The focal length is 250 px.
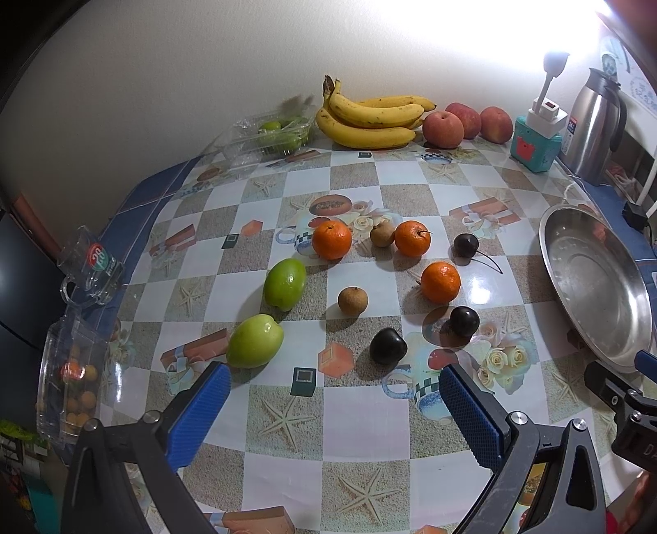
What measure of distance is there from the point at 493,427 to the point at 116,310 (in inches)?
17.29

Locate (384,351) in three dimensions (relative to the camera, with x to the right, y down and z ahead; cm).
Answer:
(4.0, 4.7, 18.6)

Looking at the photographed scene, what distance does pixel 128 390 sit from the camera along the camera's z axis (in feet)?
0.690

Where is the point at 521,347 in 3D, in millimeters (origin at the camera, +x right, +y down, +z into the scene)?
(174, 54, 181)

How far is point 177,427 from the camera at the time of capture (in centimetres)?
6.0

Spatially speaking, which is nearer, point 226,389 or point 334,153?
point 226,389

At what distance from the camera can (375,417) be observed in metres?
0.176

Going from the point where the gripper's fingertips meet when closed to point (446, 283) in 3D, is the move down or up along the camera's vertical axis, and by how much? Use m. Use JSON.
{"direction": "up", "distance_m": 0.040}

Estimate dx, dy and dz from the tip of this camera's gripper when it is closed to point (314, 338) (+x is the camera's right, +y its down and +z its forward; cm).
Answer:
(-1.6, 0.9, 9.0)

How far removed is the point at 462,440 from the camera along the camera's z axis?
0.500 feet

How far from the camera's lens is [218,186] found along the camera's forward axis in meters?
0.376

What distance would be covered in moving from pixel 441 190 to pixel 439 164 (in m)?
0.070

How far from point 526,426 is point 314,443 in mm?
159

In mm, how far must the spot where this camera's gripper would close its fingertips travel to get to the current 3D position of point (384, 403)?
84

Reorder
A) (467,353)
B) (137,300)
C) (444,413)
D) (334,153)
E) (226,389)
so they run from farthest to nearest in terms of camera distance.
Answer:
1. (334,153)
2. (137,300)
3. (467,353)
4. (444,413)
5. (226,389)

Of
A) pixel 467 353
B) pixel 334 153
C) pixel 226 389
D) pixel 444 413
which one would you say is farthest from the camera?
pixel 334 153

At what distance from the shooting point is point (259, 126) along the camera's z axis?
17.24 inches

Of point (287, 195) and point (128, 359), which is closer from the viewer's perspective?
point (128, 359)

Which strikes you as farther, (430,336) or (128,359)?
(128,359)

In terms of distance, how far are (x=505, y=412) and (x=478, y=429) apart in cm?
1.1

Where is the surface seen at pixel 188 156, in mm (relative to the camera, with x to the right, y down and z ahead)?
(-371, -341, 503)

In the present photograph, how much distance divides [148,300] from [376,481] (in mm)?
338

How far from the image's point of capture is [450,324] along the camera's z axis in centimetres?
20.0

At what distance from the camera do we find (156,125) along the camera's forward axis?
41.8 centimetres

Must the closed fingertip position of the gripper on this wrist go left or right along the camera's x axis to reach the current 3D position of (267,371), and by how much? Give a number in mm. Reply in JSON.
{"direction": "left", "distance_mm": 57}

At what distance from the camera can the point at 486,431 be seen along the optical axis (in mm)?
62

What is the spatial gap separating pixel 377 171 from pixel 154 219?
1.356 ft
